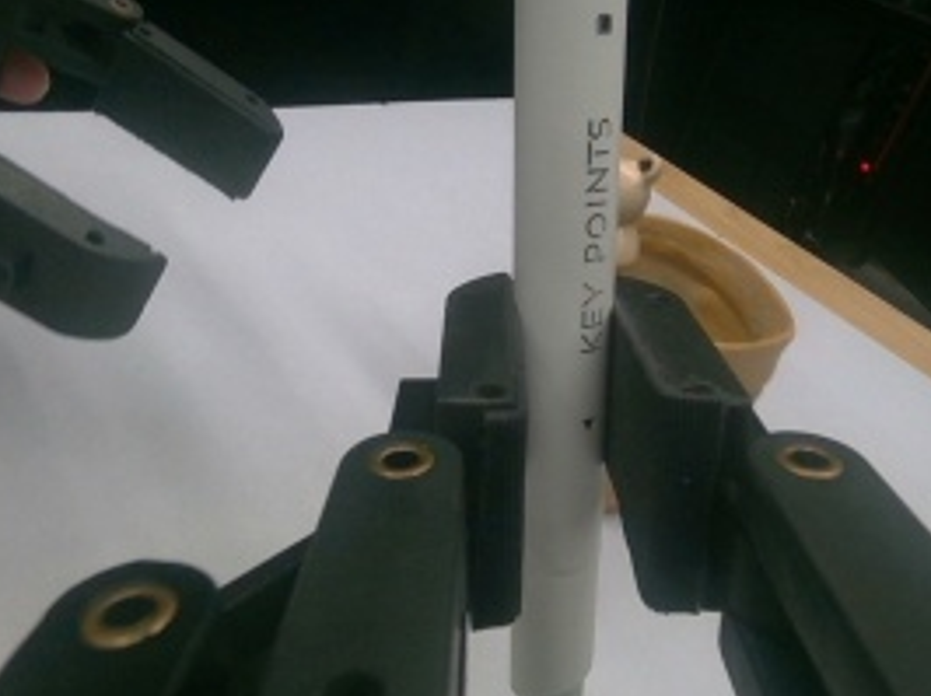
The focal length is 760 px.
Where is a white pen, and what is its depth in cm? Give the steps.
Pixel: (551, 638)
Opposite edges: (517, 289), (612, 290)
Size in pixels = sqrt((612 - 517)**2 + (290 - 289)**2) = 95 px
Real size ~ 1.2 cm
Depth = focal length * real size / size in pixels = 760 * 1.2 / 95 = 9.6 cm
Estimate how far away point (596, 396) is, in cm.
9.5
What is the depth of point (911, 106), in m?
1.758
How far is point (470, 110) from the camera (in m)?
0.548
